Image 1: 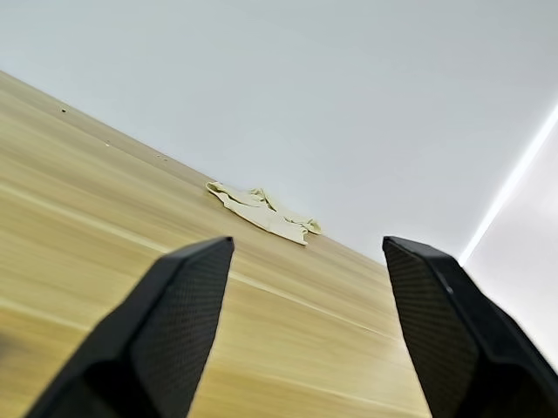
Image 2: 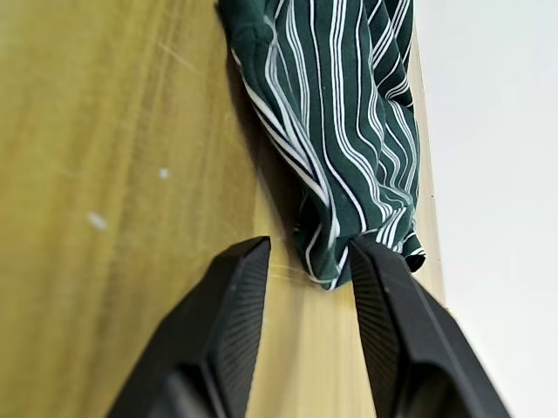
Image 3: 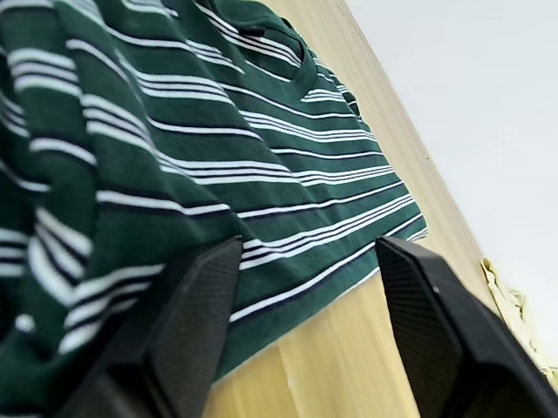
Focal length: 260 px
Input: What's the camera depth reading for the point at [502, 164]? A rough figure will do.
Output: Around 546 mm.
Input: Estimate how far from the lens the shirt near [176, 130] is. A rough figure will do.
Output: Roughly 115 mm from the viewpoint.
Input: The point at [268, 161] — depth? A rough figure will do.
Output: It's 140 mm away.
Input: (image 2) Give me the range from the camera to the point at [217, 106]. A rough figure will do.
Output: The point at [217, 106] sits about 115 mm away.
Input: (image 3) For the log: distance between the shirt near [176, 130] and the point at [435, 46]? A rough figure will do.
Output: The distance is about 694 mm.
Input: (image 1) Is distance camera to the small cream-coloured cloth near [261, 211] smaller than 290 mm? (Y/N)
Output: N
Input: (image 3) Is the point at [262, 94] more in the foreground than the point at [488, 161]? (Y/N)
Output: Y
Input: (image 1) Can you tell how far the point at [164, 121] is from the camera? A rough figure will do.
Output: Somewhere near 526 mm.
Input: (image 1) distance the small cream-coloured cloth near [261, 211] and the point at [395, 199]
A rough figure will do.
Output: Around 364 mm, point to point.
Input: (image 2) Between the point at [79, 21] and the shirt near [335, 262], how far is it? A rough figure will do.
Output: 139 mm
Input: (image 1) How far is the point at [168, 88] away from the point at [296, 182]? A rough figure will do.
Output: 318 mm or so.
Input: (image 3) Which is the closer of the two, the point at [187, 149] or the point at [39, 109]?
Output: It's the point at [39, 109].
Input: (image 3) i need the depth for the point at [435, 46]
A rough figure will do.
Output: Maybe 577 mm.
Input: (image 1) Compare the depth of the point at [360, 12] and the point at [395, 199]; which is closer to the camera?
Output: The point at [360, 12] is nearer.
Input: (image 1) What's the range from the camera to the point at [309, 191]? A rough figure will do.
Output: The depth is 635 mm.
